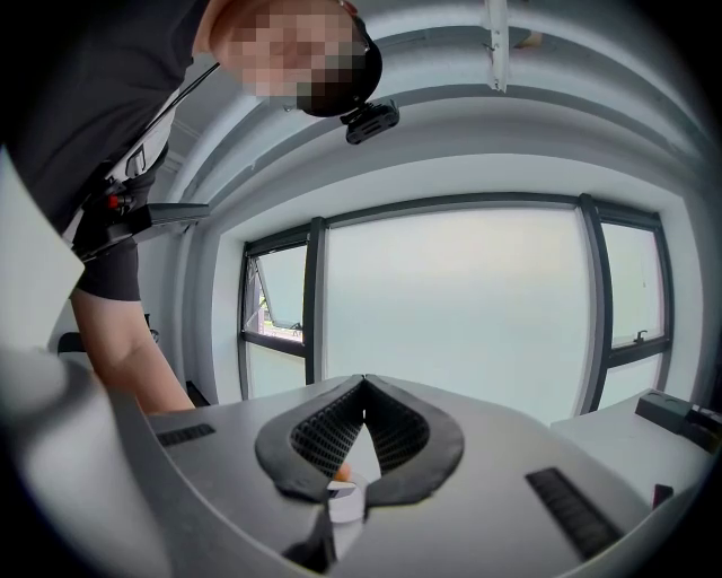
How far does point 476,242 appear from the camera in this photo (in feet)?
2.52

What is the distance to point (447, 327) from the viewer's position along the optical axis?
31.44 inches

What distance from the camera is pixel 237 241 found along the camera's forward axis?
1321mm

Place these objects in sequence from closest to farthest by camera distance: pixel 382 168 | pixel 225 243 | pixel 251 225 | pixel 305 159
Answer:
pixel 382 168, pixel 305 159, pixel 251 225, pixel 225 243

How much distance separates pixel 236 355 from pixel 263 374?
1.026ft

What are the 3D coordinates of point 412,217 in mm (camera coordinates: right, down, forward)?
(271, -406, 910)

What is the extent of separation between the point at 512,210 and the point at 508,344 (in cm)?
69.6

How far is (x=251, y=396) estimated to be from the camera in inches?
52.85

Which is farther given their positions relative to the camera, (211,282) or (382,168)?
(211,282)

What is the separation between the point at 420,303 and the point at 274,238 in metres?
1.19

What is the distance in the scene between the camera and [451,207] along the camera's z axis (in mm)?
795

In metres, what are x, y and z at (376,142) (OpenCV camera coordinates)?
(0.054, -0.670, 0.643)

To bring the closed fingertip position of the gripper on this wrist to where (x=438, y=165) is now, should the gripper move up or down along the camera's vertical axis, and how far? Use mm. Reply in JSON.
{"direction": "up", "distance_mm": 552}

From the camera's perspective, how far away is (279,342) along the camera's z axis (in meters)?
1.12

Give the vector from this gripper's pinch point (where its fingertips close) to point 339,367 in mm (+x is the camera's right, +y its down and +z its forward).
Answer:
(-154, 446, 913)

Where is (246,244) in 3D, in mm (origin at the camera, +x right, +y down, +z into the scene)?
(-1116, -420, 1404)

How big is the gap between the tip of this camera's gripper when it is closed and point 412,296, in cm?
81.7

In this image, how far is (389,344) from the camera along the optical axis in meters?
0.91

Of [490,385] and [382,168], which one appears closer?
[382,168]

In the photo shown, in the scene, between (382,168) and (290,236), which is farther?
(290,236)

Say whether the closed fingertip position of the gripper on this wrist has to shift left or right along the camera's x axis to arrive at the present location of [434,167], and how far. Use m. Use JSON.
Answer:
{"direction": "right", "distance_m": 0.295}

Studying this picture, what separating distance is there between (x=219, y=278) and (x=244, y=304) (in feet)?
1.04

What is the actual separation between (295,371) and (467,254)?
53.19 inches

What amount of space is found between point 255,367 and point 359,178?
1704 millimetres

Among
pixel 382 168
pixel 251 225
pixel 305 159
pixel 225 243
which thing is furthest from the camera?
pixel 225 243

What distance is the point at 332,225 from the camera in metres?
1.07

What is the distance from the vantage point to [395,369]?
88.2 centimetres
